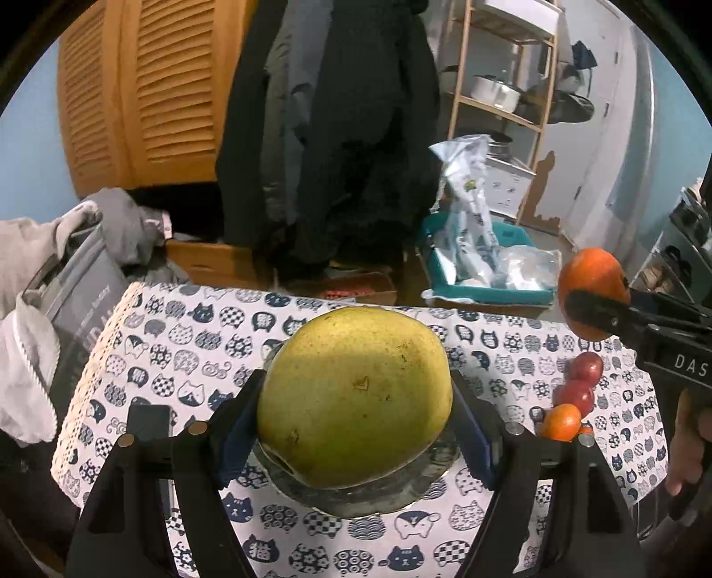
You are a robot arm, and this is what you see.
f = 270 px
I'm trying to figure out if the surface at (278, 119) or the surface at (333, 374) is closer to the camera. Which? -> the surface at (333, 374)
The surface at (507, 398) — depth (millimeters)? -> 336mm
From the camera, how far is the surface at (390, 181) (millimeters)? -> 555mm
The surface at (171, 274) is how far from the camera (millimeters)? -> 726mm
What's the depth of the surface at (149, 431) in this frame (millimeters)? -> 249mm
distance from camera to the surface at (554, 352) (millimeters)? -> 399mm
